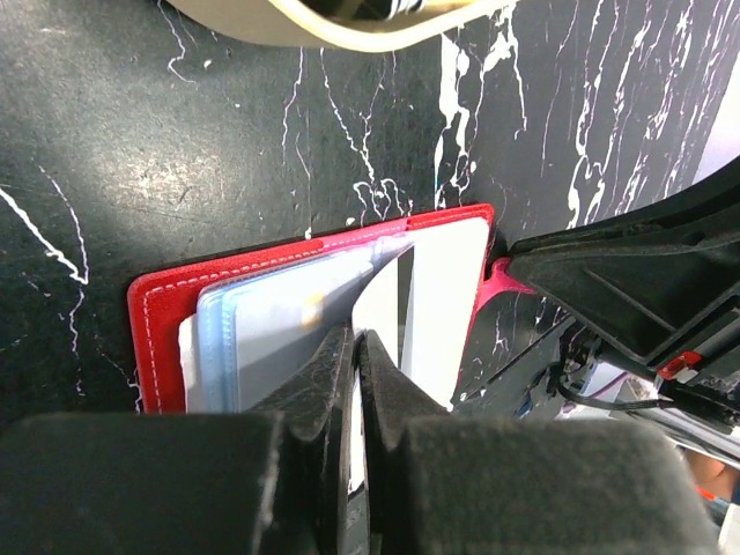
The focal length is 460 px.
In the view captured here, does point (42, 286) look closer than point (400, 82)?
Yes

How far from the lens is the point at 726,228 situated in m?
0.177

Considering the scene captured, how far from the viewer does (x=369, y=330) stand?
156 millimetres

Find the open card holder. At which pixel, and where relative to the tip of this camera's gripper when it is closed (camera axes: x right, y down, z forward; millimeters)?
(162, 324), offset (-48, -8, -35)

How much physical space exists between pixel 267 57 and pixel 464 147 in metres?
0.097

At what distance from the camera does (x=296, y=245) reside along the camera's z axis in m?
0.138

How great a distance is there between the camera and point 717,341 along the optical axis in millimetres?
195

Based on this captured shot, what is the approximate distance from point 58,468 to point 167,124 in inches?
3.40

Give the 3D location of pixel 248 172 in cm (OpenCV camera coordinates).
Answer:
(-3.0, -2.8, 11.8)

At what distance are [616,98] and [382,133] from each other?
215 mm

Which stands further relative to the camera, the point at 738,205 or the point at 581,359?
the point at 581,359

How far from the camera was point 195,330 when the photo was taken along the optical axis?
0.396ft

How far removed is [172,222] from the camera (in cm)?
10.9

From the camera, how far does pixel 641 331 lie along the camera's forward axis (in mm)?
219

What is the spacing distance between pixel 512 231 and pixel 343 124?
138 mm

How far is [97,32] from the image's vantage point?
0.280ft

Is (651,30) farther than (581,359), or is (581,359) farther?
(581,359)

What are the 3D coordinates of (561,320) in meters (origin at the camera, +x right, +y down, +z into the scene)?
(0.160, 0.032, 0.361)
